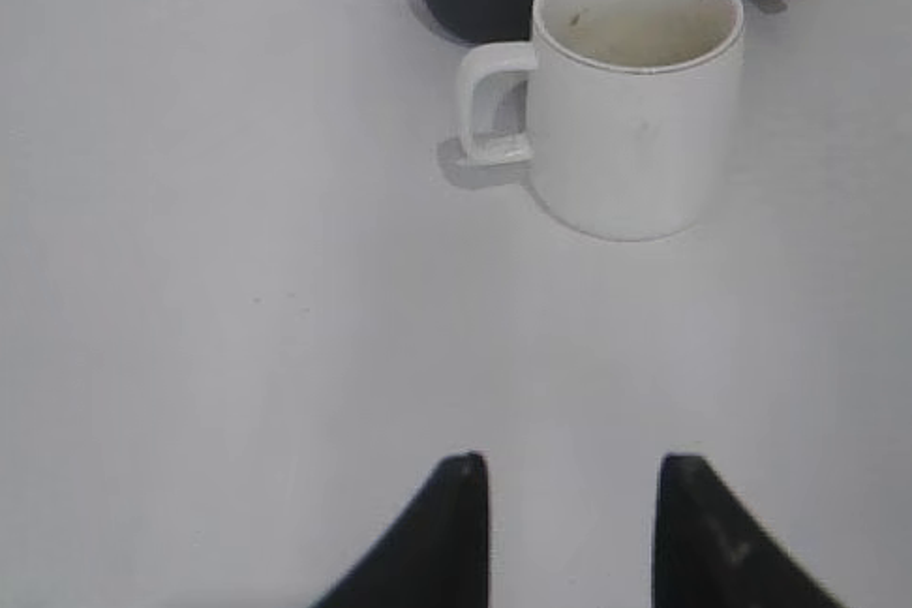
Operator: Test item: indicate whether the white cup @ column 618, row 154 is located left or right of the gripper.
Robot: Right.
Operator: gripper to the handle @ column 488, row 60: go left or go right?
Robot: That's left.
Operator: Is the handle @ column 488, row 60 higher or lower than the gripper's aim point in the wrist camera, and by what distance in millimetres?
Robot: I'd say 22 mm up.
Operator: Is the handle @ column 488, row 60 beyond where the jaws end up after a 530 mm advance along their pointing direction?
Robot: no
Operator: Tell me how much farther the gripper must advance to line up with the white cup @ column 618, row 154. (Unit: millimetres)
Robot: It's 247 mm.
